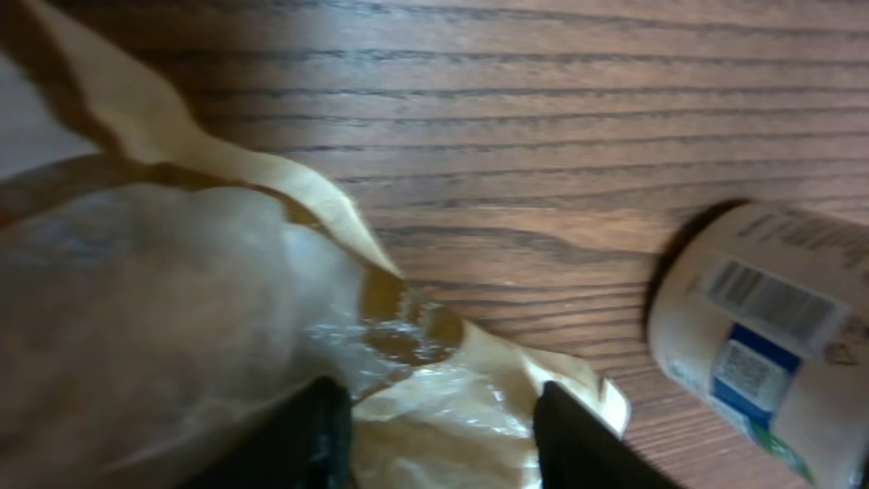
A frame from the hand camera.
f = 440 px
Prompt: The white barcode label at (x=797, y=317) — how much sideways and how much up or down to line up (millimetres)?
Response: 89 mm right, 10 mm up

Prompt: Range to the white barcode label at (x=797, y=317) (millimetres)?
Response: approximately 106 mm

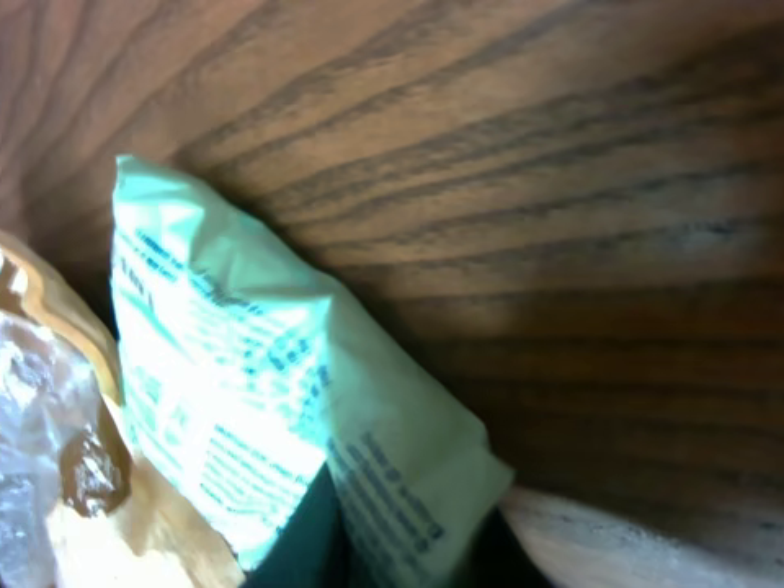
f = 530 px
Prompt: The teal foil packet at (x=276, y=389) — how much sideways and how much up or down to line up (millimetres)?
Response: 24 mm left, 18 mm up

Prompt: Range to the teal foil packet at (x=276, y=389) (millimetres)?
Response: approximately 92 mm

